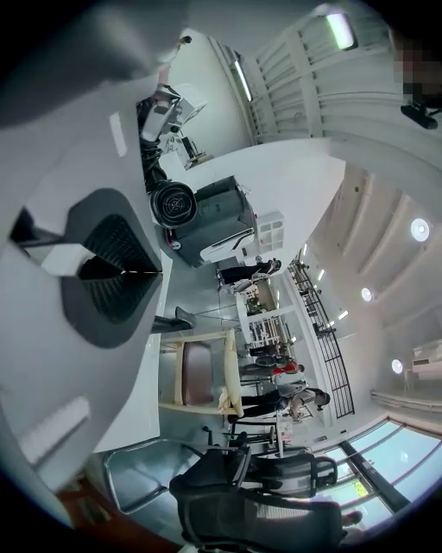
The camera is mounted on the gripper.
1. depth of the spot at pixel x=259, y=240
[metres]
3.18 m.
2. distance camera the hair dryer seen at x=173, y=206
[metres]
0.17 m.
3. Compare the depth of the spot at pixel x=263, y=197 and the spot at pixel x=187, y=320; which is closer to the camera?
The spot at pixel x=187, y=320.
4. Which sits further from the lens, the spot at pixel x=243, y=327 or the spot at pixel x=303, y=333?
The spot at pixel x=303, y=333.
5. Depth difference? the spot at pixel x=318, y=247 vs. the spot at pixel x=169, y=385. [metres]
5.51 m.
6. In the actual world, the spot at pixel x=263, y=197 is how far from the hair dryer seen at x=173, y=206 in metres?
2.84 m.
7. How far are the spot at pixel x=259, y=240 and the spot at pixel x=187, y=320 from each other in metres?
3.18 m.
